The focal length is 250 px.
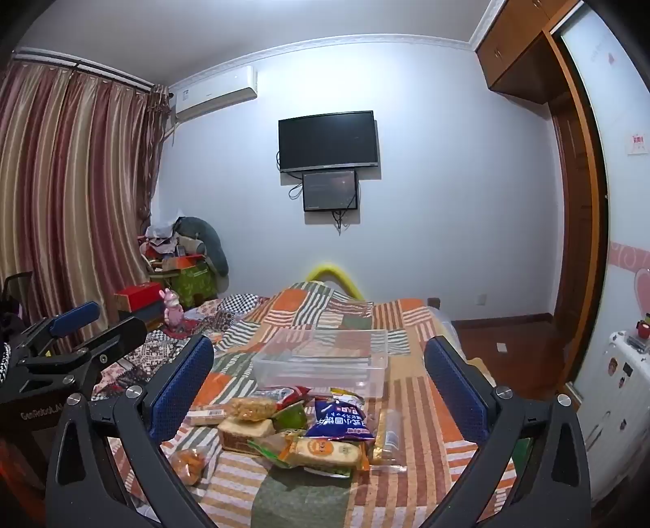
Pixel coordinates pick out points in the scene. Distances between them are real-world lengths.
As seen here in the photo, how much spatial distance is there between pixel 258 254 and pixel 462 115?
78.64 inches

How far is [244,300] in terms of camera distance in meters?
1.36

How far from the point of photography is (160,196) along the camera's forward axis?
207.4cm

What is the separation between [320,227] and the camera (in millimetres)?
1852

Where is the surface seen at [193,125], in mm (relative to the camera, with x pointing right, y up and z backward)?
(-1178, 1363, -1870)

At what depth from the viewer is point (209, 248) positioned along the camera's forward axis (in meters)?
1.92

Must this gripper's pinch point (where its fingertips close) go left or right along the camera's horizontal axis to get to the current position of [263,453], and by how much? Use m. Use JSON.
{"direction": "left", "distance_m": 0.069}

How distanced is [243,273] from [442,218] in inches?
64.13

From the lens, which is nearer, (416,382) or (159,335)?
(416,382)

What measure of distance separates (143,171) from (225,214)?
97.6 centimetres

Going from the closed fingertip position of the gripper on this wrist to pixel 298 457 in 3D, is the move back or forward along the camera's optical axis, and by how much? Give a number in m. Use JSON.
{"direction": "forward", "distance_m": 0.092}

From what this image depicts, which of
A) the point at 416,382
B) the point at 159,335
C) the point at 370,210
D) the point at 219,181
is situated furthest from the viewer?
the point at 219,181

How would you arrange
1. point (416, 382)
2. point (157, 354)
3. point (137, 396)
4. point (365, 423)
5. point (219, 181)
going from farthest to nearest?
point (219, 181) → point (157, 354) → point (416, 382) → point (365, 423) → point (137, 396)

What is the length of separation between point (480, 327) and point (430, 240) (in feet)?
2.85

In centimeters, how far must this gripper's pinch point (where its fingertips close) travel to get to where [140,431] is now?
9.8

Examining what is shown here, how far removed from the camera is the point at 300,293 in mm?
1128

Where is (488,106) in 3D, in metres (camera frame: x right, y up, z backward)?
(1.381, 1.327, -1.354)

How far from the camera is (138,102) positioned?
1.53 m

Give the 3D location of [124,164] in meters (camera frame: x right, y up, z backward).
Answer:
(-1.642, 0.896, -1.517)

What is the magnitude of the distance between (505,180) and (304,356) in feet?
6.45

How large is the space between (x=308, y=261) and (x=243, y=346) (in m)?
1.18

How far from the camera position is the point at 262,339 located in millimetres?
848

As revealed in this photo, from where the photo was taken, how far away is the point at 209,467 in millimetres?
248

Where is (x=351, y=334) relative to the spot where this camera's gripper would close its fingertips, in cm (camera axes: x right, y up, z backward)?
(7.3, -10.8, -42.4)

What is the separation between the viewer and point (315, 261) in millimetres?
1915

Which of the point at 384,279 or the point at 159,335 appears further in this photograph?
the point at 384,279

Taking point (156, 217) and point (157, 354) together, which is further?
point (156, 217)
